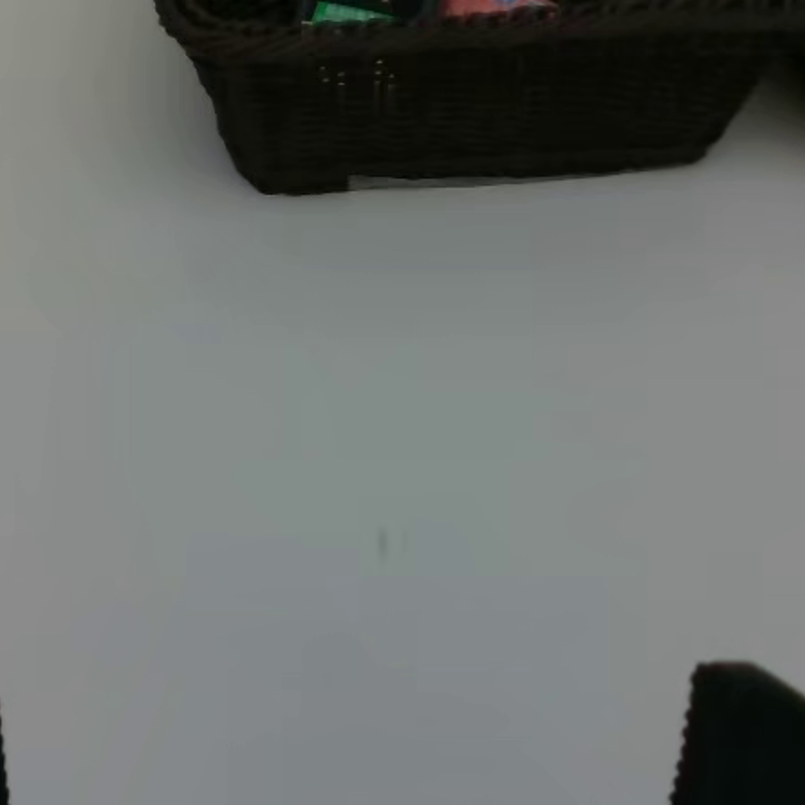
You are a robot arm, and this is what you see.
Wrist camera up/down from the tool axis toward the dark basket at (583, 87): Up.
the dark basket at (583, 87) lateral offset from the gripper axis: Right by 12.1 cm.
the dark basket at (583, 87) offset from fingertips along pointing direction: 41.1 cm.
